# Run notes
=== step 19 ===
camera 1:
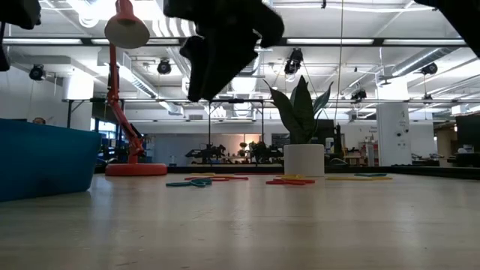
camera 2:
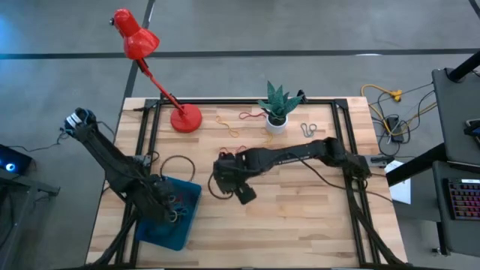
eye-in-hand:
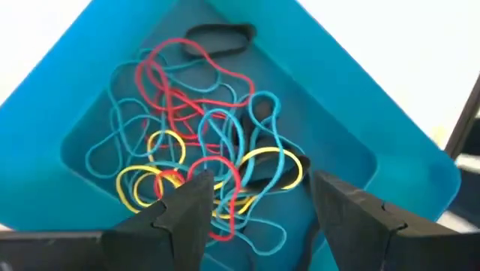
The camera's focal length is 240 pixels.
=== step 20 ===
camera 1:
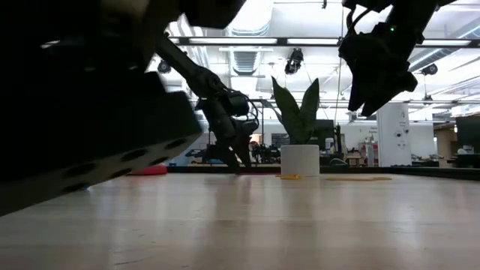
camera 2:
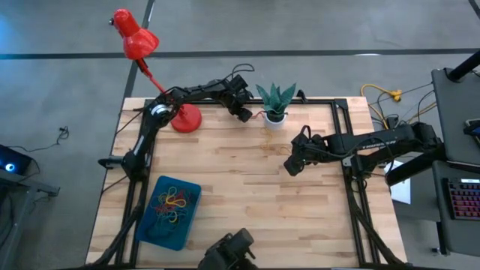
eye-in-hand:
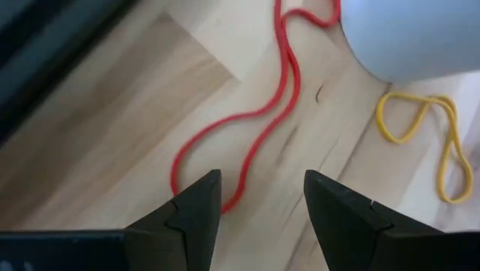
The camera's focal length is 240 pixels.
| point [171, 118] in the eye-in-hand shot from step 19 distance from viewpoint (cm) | 17.8 |
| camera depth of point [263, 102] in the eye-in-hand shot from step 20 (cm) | 11.9 |
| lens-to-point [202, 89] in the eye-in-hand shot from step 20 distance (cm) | 10.8 |
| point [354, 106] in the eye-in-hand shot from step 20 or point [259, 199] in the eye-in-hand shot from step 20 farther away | point [354, 106] in the eye-in-hand shot from step 20 |
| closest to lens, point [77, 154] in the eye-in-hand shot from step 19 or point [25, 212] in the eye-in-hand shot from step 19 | point [25, 212] in the eye-in-hand shot from step 19 |
